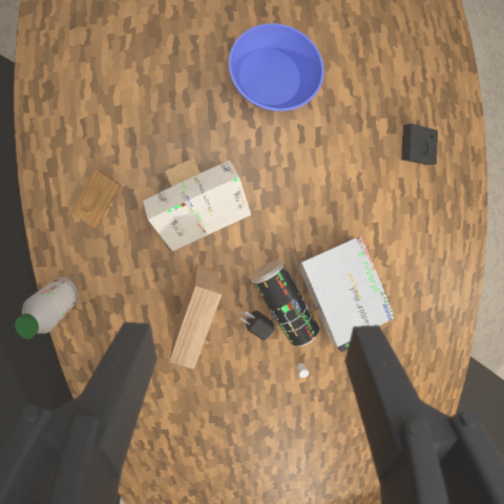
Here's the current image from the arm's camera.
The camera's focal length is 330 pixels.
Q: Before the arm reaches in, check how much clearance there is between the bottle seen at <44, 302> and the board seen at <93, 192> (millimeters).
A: 97 millimetres
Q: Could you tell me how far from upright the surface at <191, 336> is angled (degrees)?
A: 90 degrees
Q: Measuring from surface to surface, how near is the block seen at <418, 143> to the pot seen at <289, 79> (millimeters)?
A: 175 millimetres
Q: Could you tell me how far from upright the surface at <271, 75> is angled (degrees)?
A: 90 degrees
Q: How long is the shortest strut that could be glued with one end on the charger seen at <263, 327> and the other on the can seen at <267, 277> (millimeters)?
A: 6 millimetres
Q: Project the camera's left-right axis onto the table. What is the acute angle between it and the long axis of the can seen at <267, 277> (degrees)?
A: 60 degrees
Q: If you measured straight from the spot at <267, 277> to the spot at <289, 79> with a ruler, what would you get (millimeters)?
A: 296 millimetres
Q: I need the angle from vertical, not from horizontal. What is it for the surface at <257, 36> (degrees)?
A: 17 degrees
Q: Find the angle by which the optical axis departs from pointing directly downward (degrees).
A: 15 degrees
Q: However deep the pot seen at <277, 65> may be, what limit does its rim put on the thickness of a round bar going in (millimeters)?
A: 125 millimetres
